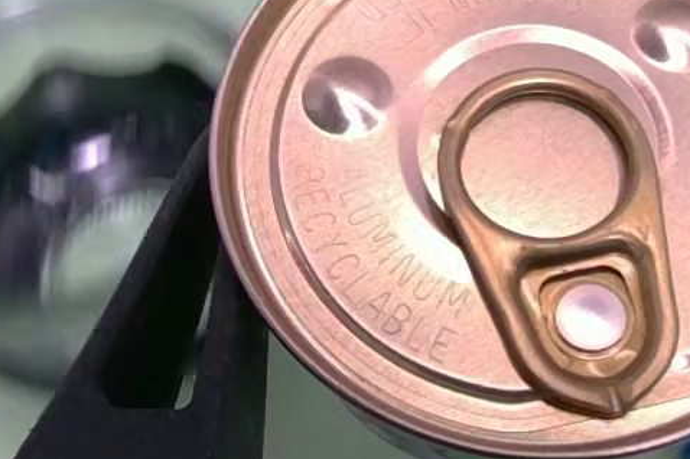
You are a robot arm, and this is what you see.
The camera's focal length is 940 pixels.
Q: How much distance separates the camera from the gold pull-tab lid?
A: ~8.9 centimetres.
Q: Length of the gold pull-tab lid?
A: ~3.5 centimetres.
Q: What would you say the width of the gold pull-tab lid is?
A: ~1.9 centimetres.
